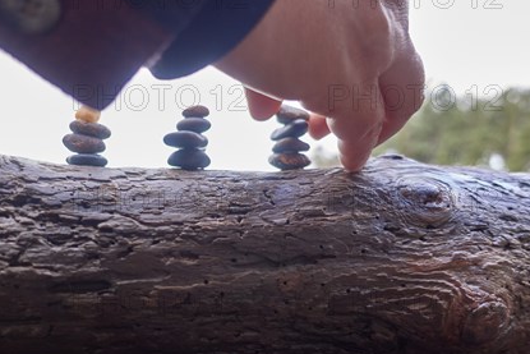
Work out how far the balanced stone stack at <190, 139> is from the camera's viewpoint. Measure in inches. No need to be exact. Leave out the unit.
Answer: 30
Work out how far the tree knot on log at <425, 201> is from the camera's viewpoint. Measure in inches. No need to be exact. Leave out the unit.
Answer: 28
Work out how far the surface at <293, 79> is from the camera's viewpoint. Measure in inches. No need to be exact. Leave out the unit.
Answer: 23
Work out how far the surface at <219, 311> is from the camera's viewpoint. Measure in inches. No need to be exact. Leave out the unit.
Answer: 25
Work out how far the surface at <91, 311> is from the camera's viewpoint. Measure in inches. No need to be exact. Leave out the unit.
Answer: 24
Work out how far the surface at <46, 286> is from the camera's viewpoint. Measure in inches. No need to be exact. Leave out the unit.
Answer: 24
